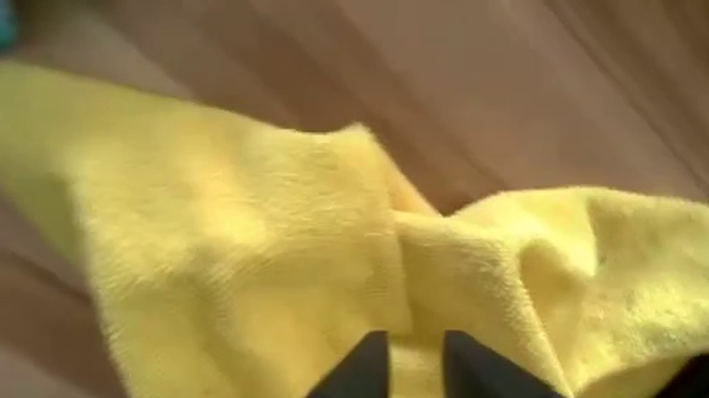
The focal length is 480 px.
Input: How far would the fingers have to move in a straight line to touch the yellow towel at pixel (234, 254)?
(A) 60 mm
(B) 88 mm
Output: (A)
